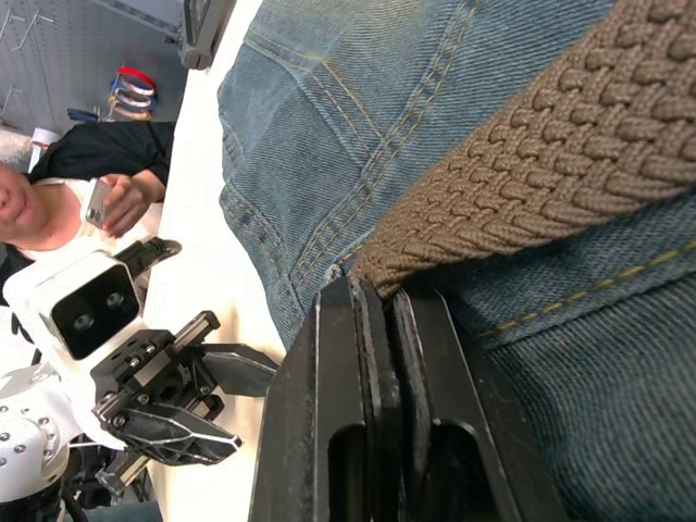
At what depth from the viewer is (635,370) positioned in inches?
2.65

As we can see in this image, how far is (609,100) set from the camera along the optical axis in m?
0.06

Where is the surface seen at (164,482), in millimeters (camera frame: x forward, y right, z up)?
(354, -149, -193)

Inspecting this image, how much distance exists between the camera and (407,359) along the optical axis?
0.220ft

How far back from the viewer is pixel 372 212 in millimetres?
125

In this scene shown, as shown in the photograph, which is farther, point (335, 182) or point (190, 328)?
point (190, 328)

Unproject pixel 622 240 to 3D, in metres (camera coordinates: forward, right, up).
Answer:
(0.066, 0.044, 0.002)

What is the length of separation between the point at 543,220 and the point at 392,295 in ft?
0.10

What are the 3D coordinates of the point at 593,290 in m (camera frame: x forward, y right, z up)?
(0.071, 0.042, -0.006)

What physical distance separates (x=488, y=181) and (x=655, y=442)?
0.155 feet

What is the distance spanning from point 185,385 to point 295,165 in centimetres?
14.0

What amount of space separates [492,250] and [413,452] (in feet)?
0.12

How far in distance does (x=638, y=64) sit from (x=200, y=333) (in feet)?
0.75

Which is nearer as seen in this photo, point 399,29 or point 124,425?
point 399,29

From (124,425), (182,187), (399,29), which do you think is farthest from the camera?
(182,187)

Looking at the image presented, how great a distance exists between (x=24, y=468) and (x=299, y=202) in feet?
0.78

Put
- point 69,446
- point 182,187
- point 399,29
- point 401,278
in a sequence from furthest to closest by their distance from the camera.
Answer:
point 182,187
point 69,446
point 399,29
point 401,278

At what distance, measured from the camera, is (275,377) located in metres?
0.07

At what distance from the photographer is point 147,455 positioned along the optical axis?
0.651ft

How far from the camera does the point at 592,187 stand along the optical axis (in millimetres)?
64

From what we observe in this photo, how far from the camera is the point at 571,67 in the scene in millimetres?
68

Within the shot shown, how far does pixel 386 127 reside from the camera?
0.13 m

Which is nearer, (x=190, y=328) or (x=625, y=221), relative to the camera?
(x=625, y=221)
